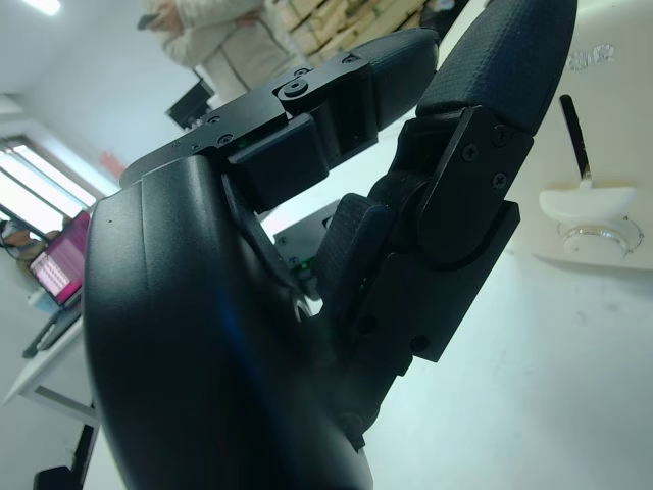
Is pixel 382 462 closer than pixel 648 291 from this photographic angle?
No

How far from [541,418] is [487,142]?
17.7cm

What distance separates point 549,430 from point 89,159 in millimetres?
4459

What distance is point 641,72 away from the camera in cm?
10.1

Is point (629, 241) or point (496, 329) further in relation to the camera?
point (496, 329)

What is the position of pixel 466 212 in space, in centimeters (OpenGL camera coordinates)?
(3.5, 0.6, -7.0)

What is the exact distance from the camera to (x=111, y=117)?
129.63 inches

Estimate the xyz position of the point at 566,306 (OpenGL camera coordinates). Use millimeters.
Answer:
(159, -44, -192)

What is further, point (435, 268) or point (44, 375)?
point (44, 375)

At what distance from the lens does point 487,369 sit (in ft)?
0.65

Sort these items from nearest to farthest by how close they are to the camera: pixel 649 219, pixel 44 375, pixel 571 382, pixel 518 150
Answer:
pixel 518 150 < pixel 649 219 < pixel 571 382 < pixel 44 375

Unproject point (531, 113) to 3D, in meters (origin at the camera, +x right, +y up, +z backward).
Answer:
(0.048, 0.028, -0.068)

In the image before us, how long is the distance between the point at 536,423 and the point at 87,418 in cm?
163.6

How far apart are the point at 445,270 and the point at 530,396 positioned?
161 mm

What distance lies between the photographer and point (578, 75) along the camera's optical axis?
11.4cm

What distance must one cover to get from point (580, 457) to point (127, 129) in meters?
4.13

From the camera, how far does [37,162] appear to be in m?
3.36

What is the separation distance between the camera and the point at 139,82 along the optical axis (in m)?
3.13

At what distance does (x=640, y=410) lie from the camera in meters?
0.14

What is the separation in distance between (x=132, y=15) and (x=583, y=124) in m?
3.94

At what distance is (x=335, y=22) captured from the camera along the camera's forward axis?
8.118 ft

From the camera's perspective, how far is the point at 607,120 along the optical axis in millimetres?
120

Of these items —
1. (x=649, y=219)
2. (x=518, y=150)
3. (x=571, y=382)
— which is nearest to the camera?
(x=518, y=150)
